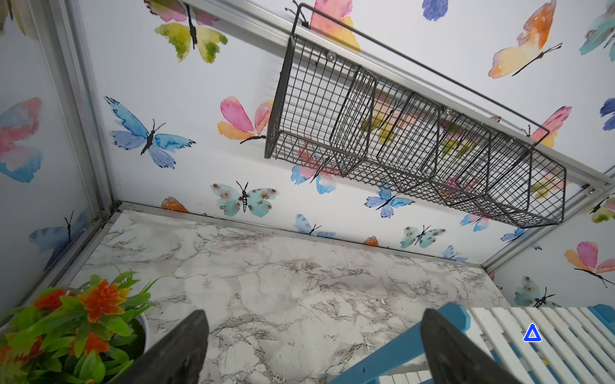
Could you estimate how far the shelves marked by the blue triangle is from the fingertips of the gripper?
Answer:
about 0.271 m
